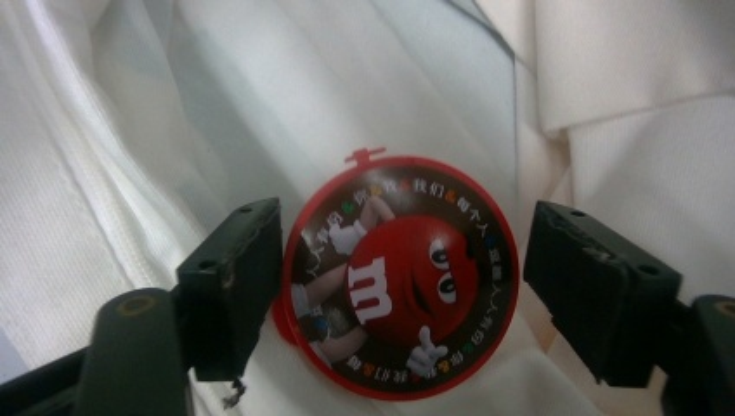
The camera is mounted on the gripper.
[request] In this picture, how far from the camera is the surface at (x=624, y=153)? A rough figure will do. Reply in plain English.
[reply] The surface at (x=624, y=153) has a depth from the camera of 14 cm.
[request] In this picture, how far from the camera is the surface at (x=586, y=189)? A rough figure will do. Reply in plain English.
[reply] The surface at (x=586, y=189) has a depth from the camera of 15 cm.
[request] In this picture, how far from the camera is the red candy tin at (x=399, y=278)? A rough figure will do. Reply in plain English.
[reply] The red candy tin at (x=399, y=278) has a depth from the camera of 10 cm.
[request] In this picture, how far from the camera is the surface at (x=356, y=383)? A rough figure will do. Reply in plain English.
[reply] The surface at (x=356, y=383) has a depth from the camera of 10 cm.
[request] In this picture, how far from the camera is the surface at (x=685, y=155)? A rough figure will do. Reply in plain English.
[reply] The surface at (x=685, y=155) has a depth from the camera of 12 cm.
[request] In this picture, how far from the camera is the surface at (x=70, y=148)? A rough figure will do. Reply in plain English.
[reply] The surface at (x=70, y=148) has a depth from the camera of 10 cm.
[request] Work out how far the surface at (x=184, y=314) is from the camera's viewpoint. A rough figure will do. Reply in plain English.
[reply] By my estimate, the surface at (x=184, y=314) is 6 cm from the camera.
[request] Guess how far the surface at (x=723, y=141) is from the lens. A rough figure will do. Reply in plain English.
[reply] The surface at (x=723, y=141) has a depth from the camera of 12 cm.
